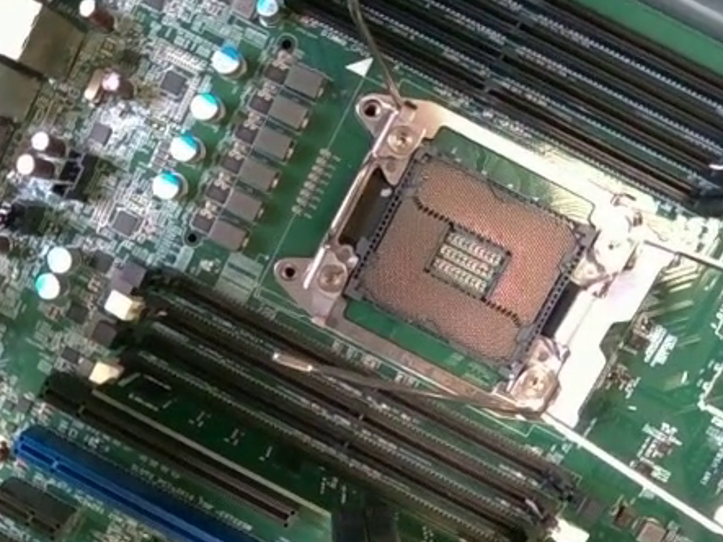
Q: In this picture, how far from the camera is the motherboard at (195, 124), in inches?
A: 8 in
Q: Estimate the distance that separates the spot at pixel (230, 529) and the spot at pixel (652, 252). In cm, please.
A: 16 cm
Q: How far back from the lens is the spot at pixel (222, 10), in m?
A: 0.20 m
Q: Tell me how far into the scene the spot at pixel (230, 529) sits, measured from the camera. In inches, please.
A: 8 in
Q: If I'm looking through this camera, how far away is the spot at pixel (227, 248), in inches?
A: 8 in
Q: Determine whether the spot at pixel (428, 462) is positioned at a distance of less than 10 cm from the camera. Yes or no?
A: No
